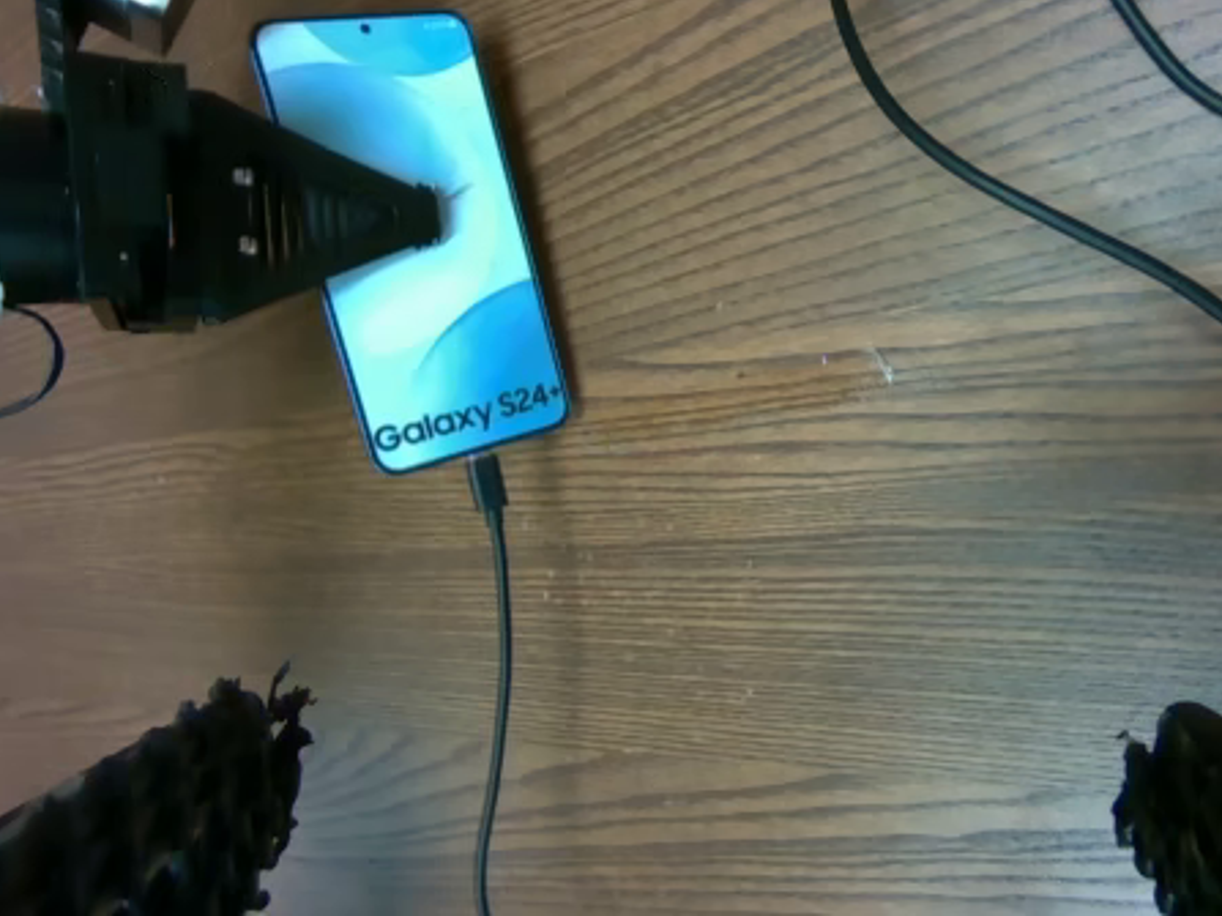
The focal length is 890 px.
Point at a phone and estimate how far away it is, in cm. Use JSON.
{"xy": [373, 83], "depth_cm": 30.7}
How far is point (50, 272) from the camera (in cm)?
24.0
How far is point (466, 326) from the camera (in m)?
0.322
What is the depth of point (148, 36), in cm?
27.0
